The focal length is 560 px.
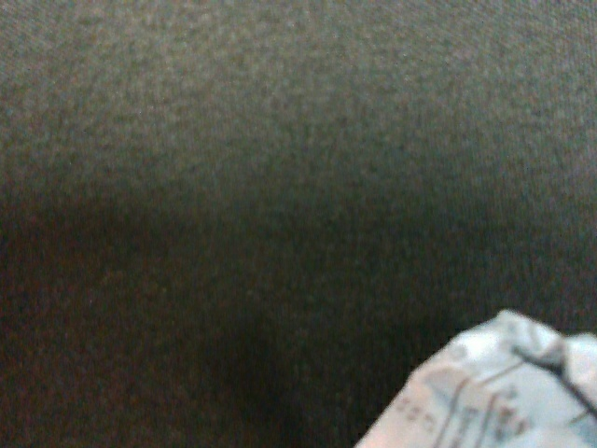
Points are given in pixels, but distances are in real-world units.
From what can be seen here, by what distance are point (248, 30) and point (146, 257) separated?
1.37 inches

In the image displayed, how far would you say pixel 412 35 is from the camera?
0.079 metres

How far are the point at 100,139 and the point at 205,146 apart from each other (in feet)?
0.048

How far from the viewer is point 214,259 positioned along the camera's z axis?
8.0 cm

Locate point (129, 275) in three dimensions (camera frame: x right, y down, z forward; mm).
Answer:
(-24, 7, 80)

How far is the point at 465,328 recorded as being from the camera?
0.260 feet

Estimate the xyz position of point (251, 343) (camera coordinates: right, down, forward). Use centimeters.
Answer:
(-0.7, 1.7, 8.0)

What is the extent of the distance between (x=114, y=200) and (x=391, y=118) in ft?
0.133

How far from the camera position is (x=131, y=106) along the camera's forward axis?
0.080 m

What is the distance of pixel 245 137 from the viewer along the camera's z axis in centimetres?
8.0

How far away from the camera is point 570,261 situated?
0.259 feet

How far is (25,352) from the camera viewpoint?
0.263 feet

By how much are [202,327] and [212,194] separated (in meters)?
0.019

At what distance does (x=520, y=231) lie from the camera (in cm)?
7.9

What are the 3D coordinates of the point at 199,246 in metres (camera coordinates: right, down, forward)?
(-0.014, 0.003, 0.080)

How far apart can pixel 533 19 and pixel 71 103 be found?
65 mm

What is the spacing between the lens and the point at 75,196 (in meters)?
0.080

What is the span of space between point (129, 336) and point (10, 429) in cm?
2.1
